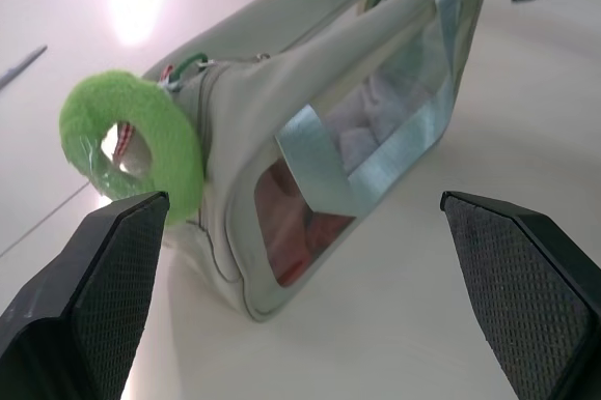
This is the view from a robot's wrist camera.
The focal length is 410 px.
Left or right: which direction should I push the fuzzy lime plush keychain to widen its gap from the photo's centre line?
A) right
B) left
B
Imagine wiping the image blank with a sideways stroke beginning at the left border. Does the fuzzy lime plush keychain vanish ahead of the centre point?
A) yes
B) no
A
